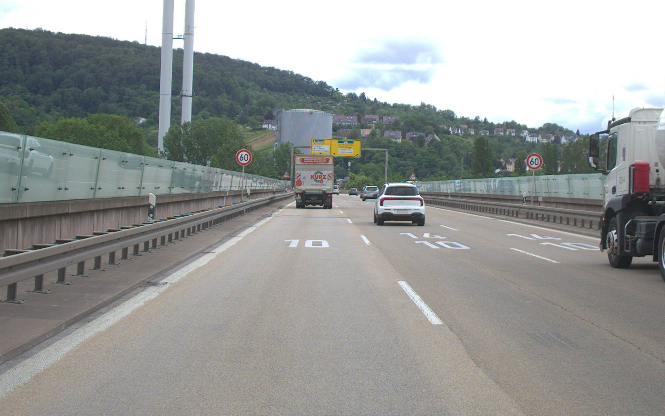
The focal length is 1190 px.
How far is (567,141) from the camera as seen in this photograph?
54210 millimetres

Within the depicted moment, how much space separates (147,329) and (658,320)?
602cm

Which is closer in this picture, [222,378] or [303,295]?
[222,378]

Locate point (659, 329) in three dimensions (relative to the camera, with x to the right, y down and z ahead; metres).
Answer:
(3.66, 1.38, 13.19)

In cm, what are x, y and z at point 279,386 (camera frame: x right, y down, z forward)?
(-39, 138, 908)

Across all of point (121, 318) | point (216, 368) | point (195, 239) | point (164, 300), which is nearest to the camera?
point (216, 368)

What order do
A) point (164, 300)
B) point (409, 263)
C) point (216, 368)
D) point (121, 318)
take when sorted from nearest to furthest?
point (216, 368) < point (121, 318) < point (164, 300) < point (409, 263)

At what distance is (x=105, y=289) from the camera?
16204mm

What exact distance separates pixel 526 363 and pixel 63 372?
398 cm

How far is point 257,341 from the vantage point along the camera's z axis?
11.7 m

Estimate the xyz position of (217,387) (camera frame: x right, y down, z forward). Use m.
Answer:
(-0.86, 1.38, 9.03)

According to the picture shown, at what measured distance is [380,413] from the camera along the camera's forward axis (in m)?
8.08

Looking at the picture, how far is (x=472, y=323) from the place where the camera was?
13385mm

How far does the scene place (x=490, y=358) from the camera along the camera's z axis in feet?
35.2

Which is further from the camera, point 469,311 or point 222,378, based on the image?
point 469,311

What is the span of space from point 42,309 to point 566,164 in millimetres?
43127

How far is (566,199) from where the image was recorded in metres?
54.4

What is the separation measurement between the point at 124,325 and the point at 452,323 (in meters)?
3.66

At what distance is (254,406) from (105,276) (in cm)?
1018

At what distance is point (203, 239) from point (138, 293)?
14.8m

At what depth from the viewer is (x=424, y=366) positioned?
33.4 ft

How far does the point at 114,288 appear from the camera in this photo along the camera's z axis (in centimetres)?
1653

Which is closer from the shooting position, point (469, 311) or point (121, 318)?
point (121, 318)
